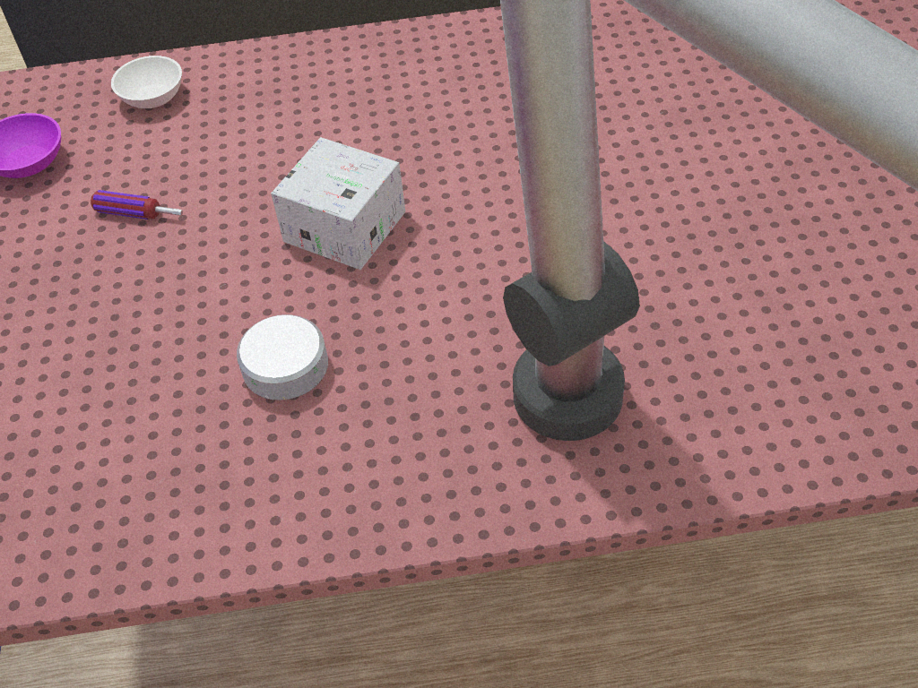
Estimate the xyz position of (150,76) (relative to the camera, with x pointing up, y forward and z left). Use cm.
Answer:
(33.5, 139.3, 38.6)

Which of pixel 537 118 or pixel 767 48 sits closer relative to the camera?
pixel 767 48

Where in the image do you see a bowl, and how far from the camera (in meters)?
(147, 81), 1.392 meters

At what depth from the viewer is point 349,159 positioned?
1178 mm

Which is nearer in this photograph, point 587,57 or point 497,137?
point 587,57

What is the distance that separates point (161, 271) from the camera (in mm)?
1192

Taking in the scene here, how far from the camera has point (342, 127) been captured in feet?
4.348

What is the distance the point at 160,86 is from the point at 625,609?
1.077 m

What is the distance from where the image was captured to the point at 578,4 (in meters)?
0.735

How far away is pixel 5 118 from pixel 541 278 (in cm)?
76.4

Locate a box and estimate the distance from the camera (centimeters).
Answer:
(340, 202), 113.8 centimeters

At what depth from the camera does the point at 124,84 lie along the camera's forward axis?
1.376 metres

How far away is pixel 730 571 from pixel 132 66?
1209 millimetres

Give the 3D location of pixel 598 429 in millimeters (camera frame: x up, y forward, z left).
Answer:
(-78, 1019, -128)

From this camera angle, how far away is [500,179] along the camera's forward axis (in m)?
1.253

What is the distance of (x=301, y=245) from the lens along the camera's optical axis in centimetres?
119.8

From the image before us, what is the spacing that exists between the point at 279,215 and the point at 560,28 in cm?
51.3

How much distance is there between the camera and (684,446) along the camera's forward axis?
101.6 centimetres

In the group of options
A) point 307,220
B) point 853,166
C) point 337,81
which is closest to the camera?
point 307,220
